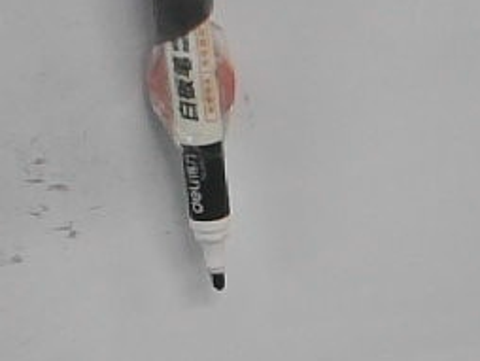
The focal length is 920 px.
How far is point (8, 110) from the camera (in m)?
0.320
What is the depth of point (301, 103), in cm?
33.5
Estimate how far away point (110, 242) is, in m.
0.348
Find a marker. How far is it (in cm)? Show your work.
Position in the image: (189, 78)
Edge pixels: (148, 90), (233, 85)
Size in the image = √((233 − 148)² + (90 − 85)²) = 85 px
True size ≈ 2.9 cm
Distance = focal length × true size / size in the image = 920 × 2.9 / 85 = 31.4 cm
